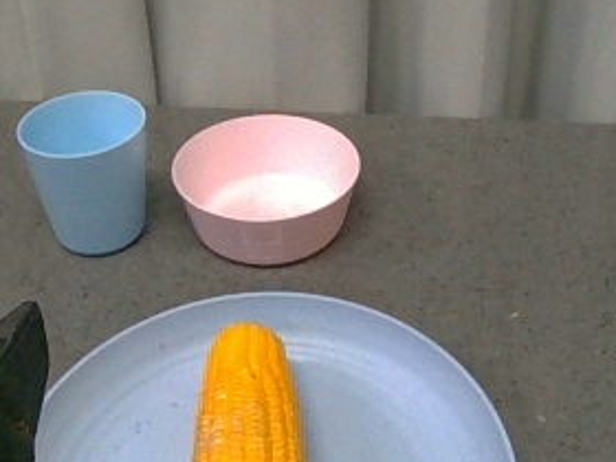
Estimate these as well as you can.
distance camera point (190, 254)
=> It's roughly 56.4 centimeters from the lens.
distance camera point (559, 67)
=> It's roughly 69.5 centimeters from the lens.
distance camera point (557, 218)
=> It's roughly 58.6 centimeters from the lens.
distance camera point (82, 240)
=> It's roughly 55.2 centimeters from the lens.
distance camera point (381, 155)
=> It's roughly 65.4 centimeters from the lens.
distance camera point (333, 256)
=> It's roughly 56.0 centimeters from the lens.
